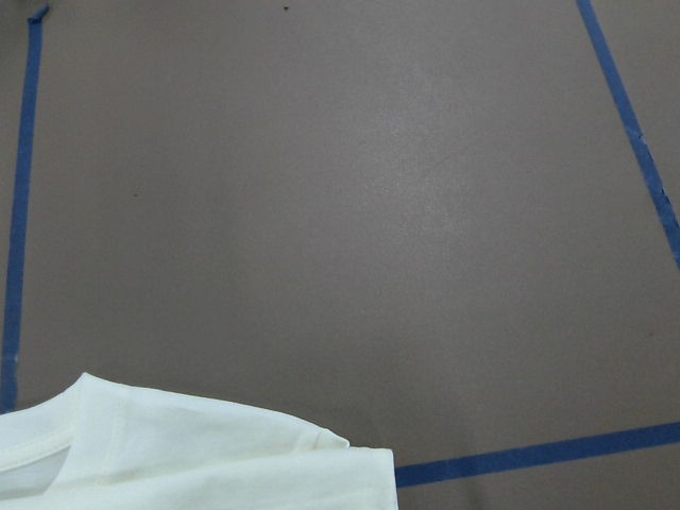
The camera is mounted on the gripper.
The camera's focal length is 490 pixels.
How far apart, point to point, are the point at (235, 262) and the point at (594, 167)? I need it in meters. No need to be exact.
Approximately 0.23m.
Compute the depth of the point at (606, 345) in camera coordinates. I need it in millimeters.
Approximately 275mm.
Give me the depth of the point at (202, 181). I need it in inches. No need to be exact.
Approximately 12in.
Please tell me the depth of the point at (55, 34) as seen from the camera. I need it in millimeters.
Approximately 361mm.
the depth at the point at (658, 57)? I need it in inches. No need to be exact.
Approximately 13in.
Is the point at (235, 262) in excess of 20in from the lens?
Nope.
